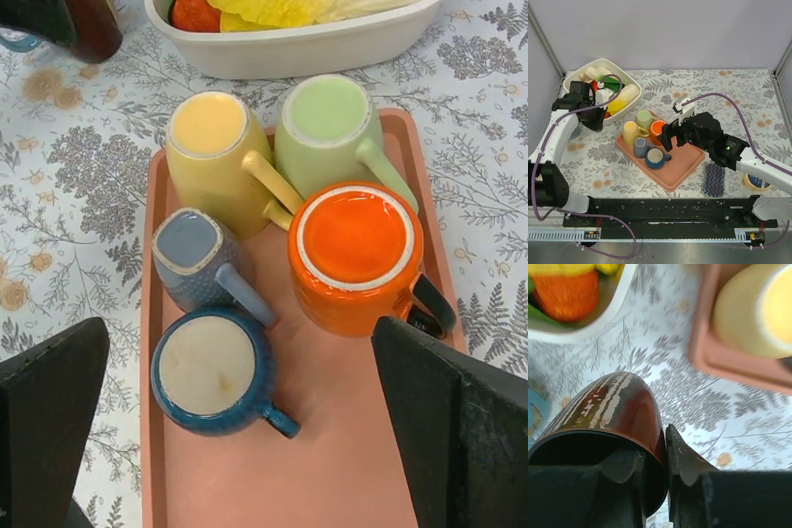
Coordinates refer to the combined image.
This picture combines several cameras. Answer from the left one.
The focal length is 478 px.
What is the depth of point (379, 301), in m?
0.285
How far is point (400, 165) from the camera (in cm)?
39.3
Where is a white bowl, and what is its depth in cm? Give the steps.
Pixel: (299, 51)
Endpoints: (169, 40), (417, 40)
Size in pixels = 417 − 169 = 248 px
Actual size ≈ 22.3 cm
Distance from the camera = focal length × actual size ÷ size in pixels = 478 × 22.3 ÷ 248 = 43.0 cm
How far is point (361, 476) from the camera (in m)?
0.323
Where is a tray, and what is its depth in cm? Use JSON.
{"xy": [343, 462], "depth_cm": 32.7}
